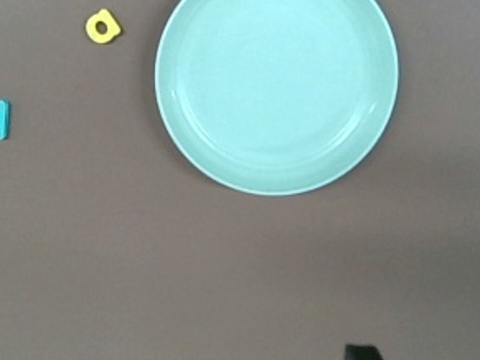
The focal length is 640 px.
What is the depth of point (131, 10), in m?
0.539
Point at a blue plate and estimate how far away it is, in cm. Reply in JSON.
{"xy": [277, 53], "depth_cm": 53.8}
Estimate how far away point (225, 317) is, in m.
0.591
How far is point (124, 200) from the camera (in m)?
0.572
